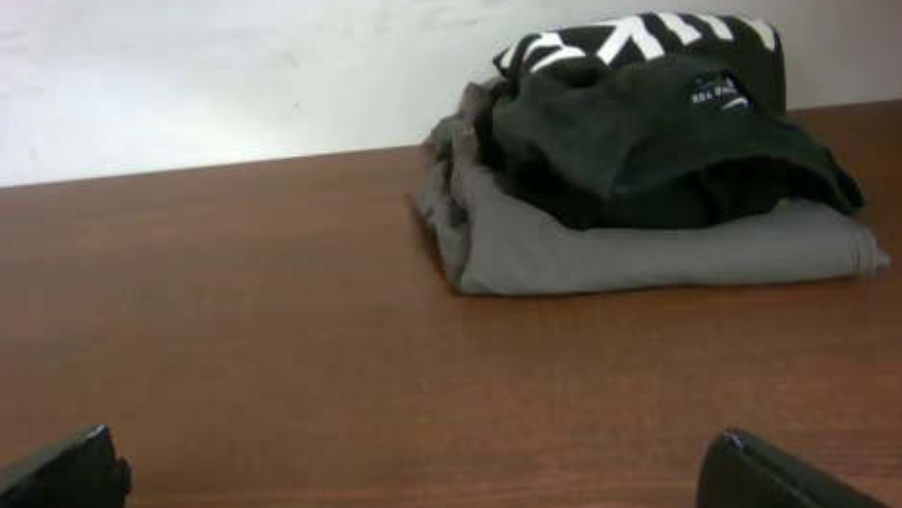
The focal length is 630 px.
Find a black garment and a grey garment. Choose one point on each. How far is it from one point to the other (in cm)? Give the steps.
Black garment: at (644, 143), depth ≈ 39.2 cm
Grey garment: at (512, 254), depth ≈ 38.7 cm
Offset across the image ≈ 10.8 cm
Depth offset = 39.2 − 38.7 = 0.5 cm
Distance = √(offset across the image² + depth offset²) = √(10.8² + 0.5²) = 10.8 cm
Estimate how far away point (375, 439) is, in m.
0.31
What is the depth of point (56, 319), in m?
0.42
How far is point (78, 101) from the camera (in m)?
0.58
